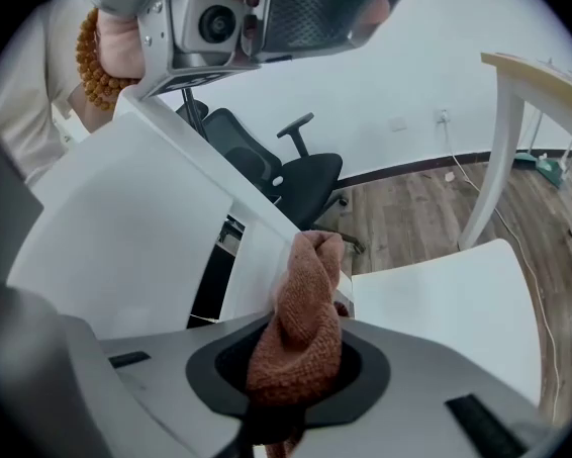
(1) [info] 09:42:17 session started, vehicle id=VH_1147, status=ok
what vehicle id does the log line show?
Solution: VH_1147
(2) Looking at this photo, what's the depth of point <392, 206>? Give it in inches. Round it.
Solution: 31 inches.
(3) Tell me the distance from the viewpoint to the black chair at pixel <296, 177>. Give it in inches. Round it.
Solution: 28 inches.
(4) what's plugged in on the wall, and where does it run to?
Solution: a white cable, running down onto the wood-look floor
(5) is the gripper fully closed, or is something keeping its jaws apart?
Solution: it's closed around something, with the jaws held a bit apart by it.
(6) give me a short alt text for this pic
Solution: wrist camera view of an office room
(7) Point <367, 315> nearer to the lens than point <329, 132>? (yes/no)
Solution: Yes.
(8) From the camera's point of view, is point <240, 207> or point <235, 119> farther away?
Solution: Point <235, 119>.
